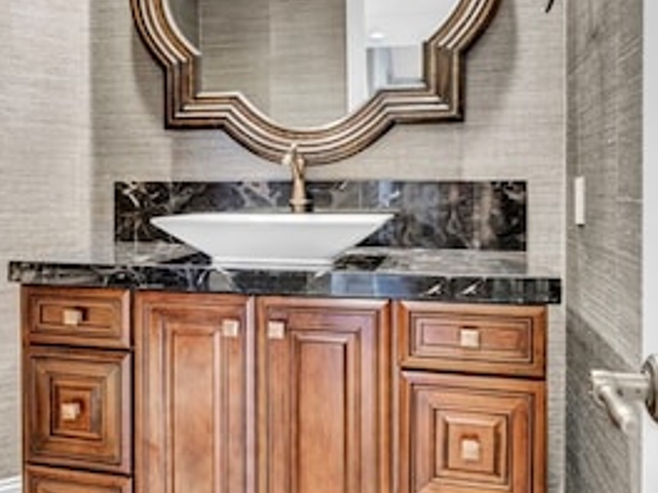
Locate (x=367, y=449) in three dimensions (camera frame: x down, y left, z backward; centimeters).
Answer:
(45, -8, -174)

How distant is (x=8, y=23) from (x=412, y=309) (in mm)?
1538

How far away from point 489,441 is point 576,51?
1013 mm

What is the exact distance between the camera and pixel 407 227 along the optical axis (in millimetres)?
2268

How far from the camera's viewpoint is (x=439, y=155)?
2258mm

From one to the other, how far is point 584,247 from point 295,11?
42.3 inches

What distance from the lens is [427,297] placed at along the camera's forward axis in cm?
169

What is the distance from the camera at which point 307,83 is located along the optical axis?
2.27m

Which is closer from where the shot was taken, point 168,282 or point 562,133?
point 168,282

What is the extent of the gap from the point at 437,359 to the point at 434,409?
110mm

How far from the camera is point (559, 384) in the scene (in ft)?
7.48

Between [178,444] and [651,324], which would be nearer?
[651,324]

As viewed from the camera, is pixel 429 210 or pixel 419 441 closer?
pixel 419 441

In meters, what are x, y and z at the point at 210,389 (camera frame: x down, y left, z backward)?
(0.34, 0.29, -1.80)

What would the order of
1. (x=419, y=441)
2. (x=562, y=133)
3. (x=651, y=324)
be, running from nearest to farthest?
1. (x=651, y=324)
2. (x=419, y=441)
3. (x=562, y=133)

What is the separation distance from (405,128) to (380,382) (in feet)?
2.81

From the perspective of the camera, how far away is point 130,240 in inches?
94.4

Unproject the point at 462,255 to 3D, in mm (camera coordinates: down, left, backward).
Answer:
(20, -353, -2114)

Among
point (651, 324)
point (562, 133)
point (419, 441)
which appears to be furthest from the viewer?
point (562, 133)

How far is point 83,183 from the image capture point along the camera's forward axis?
240cm

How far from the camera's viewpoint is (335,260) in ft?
6.30

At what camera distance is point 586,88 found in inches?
73.6

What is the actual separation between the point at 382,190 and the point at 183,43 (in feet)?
2.54
